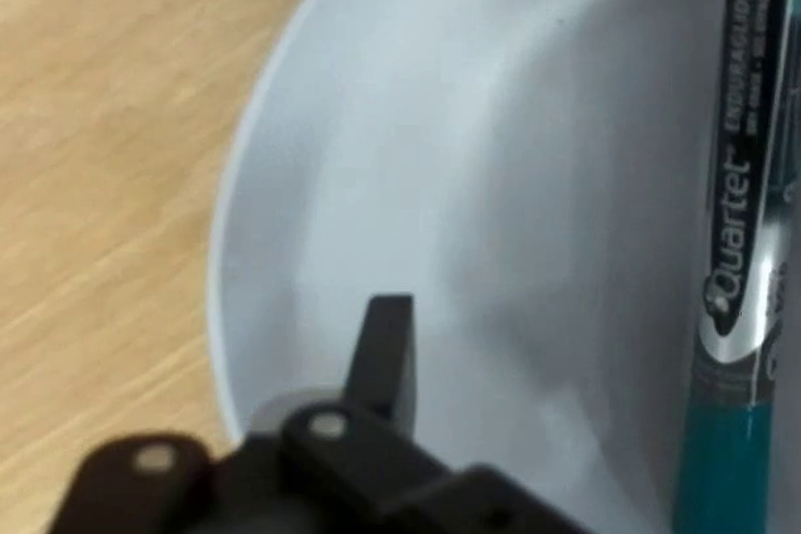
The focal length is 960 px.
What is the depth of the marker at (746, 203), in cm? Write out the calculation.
True size ≈ 1.5 cm
Opposite edges: (711, 200), (791, 208)
Apparent size = √((791 − 711)² + (208 − 200)²) = 80 px
Depth = focal length × true size / apparent size = 960 × 1.5 / 80 = 18.0 cm
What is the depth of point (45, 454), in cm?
22.6
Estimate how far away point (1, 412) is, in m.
0.221
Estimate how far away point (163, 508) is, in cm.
9.8
